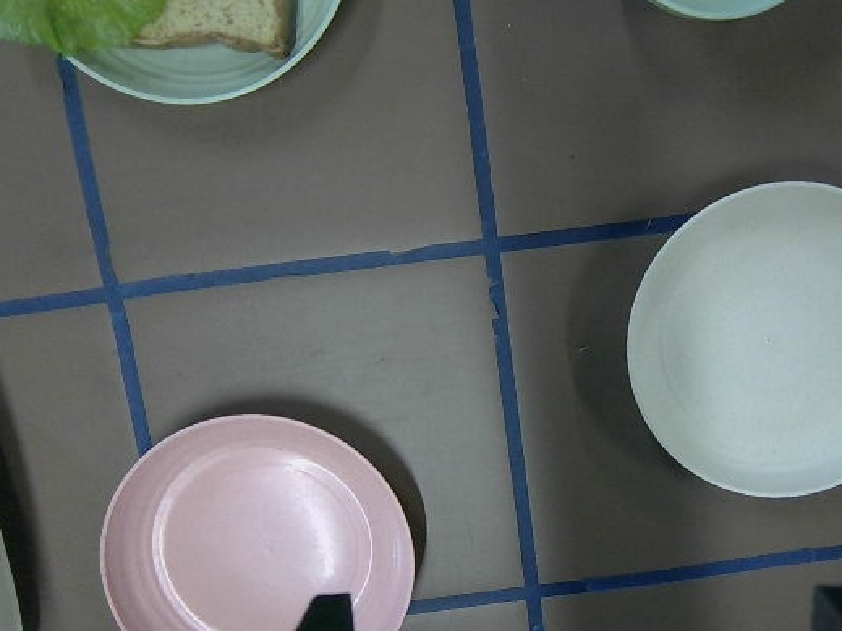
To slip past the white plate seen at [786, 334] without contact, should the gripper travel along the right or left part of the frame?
left

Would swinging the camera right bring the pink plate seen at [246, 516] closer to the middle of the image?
no

